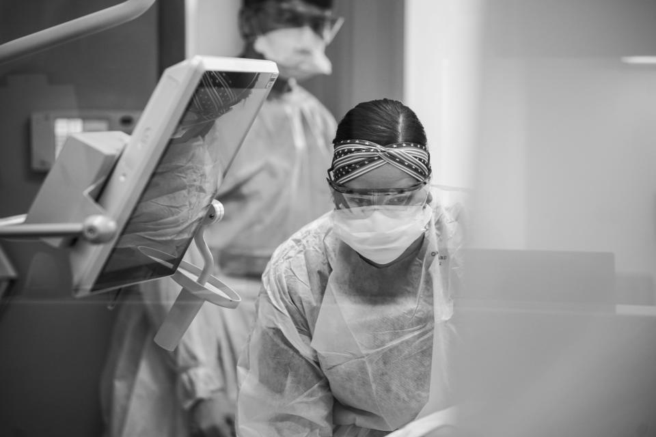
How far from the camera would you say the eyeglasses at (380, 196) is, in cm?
172.4 centimetres
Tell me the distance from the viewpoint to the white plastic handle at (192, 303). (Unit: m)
1.716 metres
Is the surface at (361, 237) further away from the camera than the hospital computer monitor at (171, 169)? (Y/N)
Y
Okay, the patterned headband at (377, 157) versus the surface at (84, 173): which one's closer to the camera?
The surface at (84, 173)
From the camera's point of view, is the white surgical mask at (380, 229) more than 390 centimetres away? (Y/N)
N
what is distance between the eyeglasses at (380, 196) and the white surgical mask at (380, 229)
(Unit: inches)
2.2 inches
